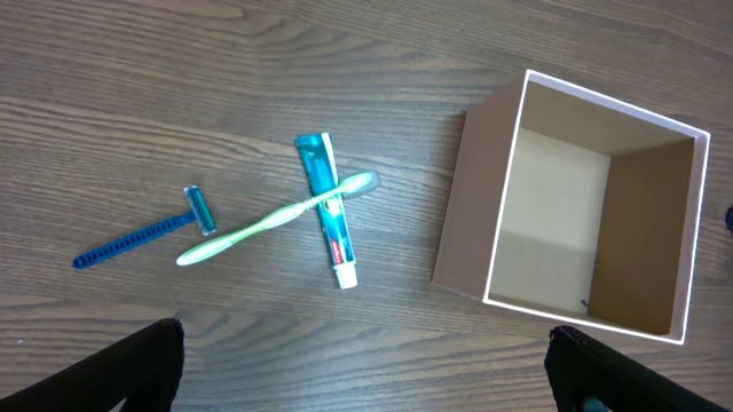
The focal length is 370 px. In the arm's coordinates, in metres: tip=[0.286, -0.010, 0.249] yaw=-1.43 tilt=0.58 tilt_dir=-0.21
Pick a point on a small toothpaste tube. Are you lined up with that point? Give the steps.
Small toothpaste tube: at (314, 143)
Going straight down, the gripper lands at: (306, 266)
Offset right in the picture ≈ 0.004 m
Offset up in the picture ≈ 0.115 m
Picture right, in the arm's axes = (cos(yaw), sin(yaw)) = (cos(-1.43), sin(-1.43)) = (0.140, -0.990)
Picture up, in the arm's axes = (-sin(yaw), cos(yaw)) = (0.990, 0.140)
Move = offset right * picture right + offset up * picture up = 0.004 * (0.140, -0.990) + 0.115 * (0.990, 0.140) = (0.114, 0.012) m
Goal = tip + move = (0.286, -0.010) + (0.114, 0.012) = (0.400, 0.002) m
Distance to move = sqrt(0.114^2 + 0.012^2) = 0.115 m
Lined up (within 0.02 m)? 0.115 >= 0.02, so no
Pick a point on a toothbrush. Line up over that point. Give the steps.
Toothbrush: at (360, 182)
Going straight down, the gripper lands at: (306, 266)
Offset right in the picture ≈ 0.046 m
Offset up in the picture ≈ 0.077 m
Picture right, in the arm's axes = (cos(yaw), sin(yaw)) = (cos(-1.43), sin(-1.43)) = (0.140, -0.990)
Picture up, in the arm's axes = (-sin(yaw), cos(yaw)) = (0.990, 0.140)
Move = offset right * picture right + offset up * picture up = 0.046 * (0.140, -0.990) + 0.077 * (0.990, 0.140) = (0.083, -0.035) m
Goal = tip + move = (0.286, -0.010) + (0.083, -0.035) = (0.369, -0.045) m
Distance to move = sqrt(0.083^2 + (-0.035)^2) = 0.090 m
Already lined up (within 0.02 m)? 0.090 >= 0.02, so no
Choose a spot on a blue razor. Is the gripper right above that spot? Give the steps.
Blue razor: at (118, 246)
Going straight down, the gripper lands at: (306, 266)
Offset right in the picture ≈ -0.156 m
Offset up in the picture ≈ 0.018 m
Picture right, in the arm's axes = (cos(yaw), sin(yaw)) = (cos(-1.43), sin(-1.43)) = (0.140, -0.990)
Picture up, in the arm's axes = (-sin(yaw), cos(yaw)) = (0.990, 0.140)
Move = offset right * picture right + offset up * picture up = -0.156 * (0.140, -0.990) + 0.018 * (0.990, 0.140) = (-0.004, 0.157) m
Goal = tip + move = (0.286, -0.010) + (-0.004, 0.157) = (0.282, 0.147) m
Distance to move = sqrt((-0.004)^2 + 0.157^2) = 0.157 m
Lined up (within 0.02 m)? 0.157 >= 0.02, so no
